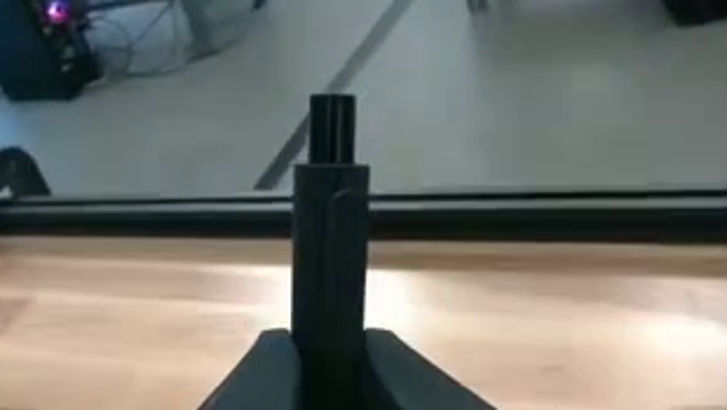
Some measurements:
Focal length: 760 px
[INFO] measured depth of the surface at column 427, row 62 (centimetres): 262
[INFO] dist the thin black pen near column 329, row 258 to the surface at column 69, row 378 (centimetres): 30
[INFO] point-to-point distance the surface at column 427, row 62–the surface at column 55, row 59 (centimetres): 160
[INFO] lens-to-surface at column 219, row 197 distance (centimetres): 45
